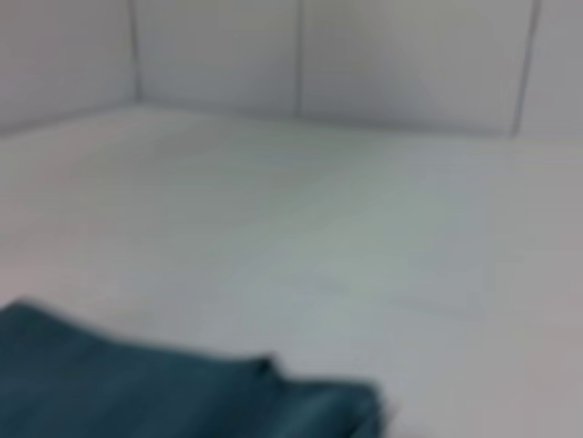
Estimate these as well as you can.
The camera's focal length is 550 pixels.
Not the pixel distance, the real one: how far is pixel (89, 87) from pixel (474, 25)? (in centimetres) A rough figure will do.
73 cm
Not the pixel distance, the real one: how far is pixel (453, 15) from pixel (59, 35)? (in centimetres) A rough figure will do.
70 cm
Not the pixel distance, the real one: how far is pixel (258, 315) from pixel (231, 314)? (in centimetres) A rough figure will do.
2 cm
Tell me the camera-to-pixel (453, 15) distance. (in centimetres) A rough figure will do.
89 cm
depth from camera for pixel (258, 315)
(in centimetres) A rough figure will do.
44 cm
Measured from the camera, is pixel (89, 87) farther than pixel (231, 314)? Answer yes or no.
yes
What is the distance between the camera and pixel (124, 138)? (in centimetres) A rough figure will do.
103 cm
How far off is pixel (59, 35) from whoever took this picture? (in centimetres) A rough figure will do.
103 cm
